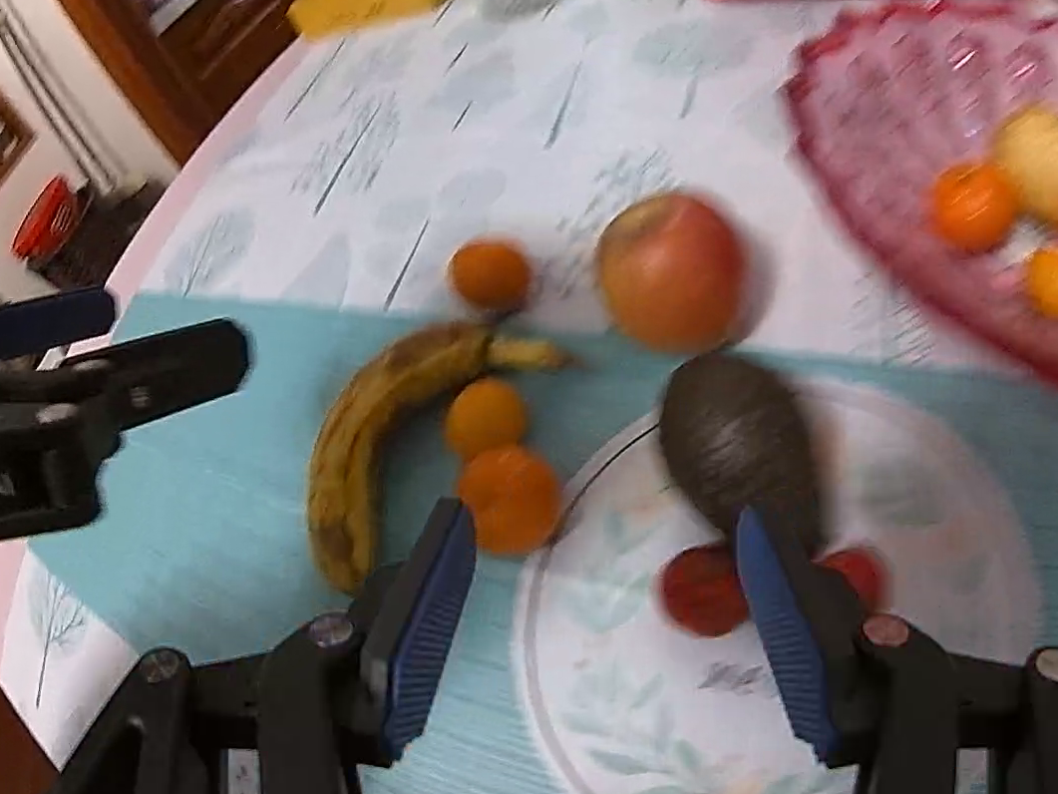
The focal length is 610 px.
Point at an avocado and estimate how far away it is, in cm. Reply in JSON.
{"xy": [733, 429], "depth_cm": 19.6}
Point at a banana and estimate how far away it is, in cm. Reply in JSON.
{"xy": [434, 361], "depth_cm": 26.1}
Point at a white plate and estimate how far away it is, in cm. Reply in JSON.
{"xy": [661, 730], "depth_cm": 19.0}
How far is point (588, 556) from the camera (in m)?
0.23
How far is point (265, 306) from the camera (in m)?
0.34
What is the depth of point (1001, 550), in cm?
19.5
